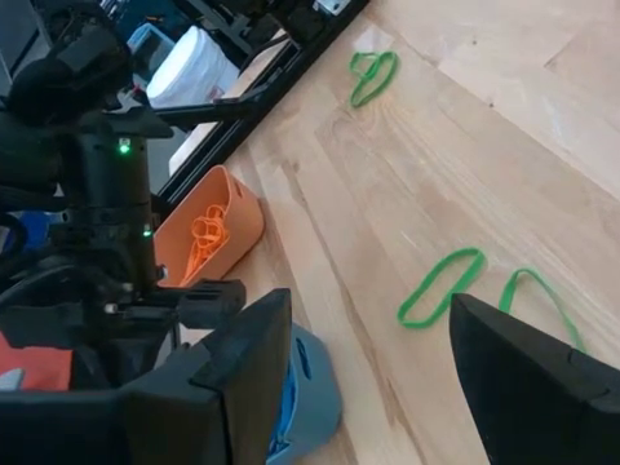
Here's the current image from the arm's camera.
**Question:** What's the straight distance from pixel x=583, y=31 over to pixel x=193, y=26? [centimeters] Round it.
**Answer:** 245 centimeters

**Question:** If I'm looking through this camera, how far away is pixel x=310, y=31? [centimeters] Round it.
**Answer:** 57 centimeters

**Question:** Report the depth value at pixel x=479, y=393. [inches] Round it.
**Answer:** 3 inches

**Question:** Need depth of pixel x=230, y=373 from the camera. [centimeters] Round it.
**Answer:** 6 centimeters

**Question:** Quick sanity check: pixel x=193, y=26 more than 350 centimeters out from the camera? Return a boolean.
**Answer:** False

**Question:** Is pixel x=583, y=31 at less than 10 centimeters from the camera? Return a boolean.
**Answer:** False

